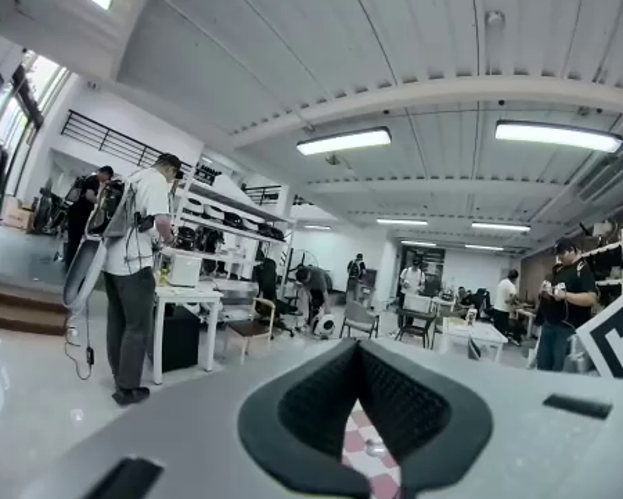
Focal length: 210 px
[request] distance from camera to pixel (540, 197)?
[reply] 216.8 cm
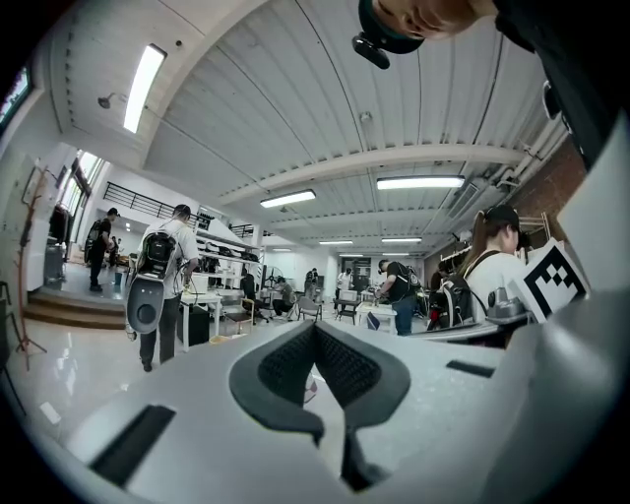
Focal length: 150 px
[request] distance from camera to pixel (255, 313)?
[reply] 339.0 cm
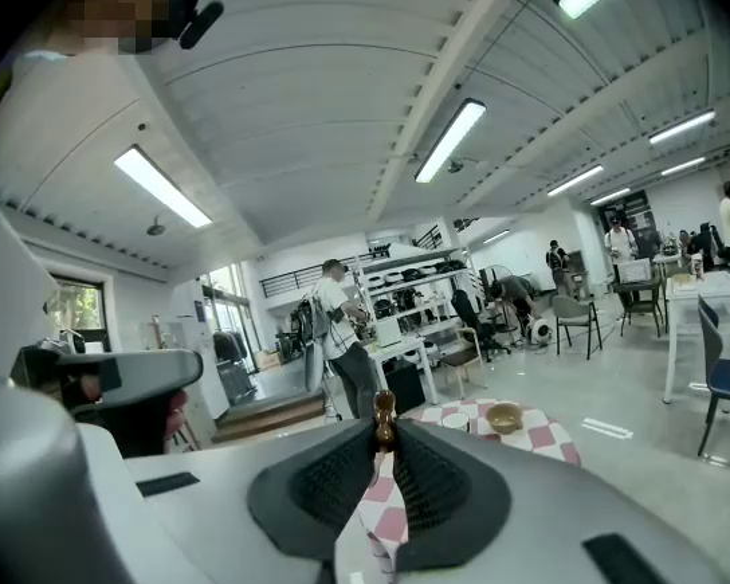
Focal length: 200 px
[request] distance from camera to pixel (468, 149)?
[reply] 222.8 cm
